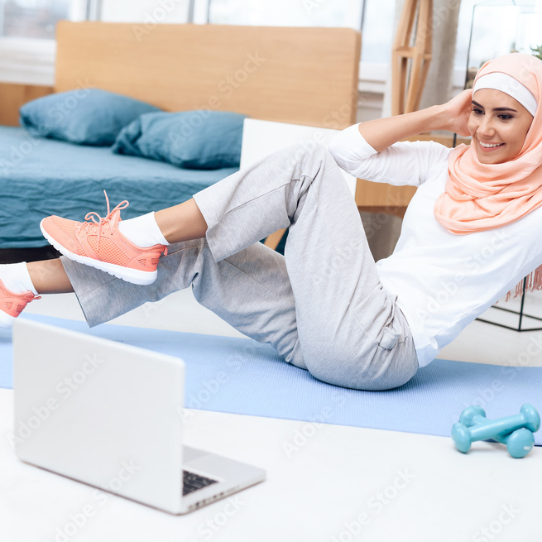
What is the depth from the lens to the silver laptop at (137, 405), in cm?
115.9
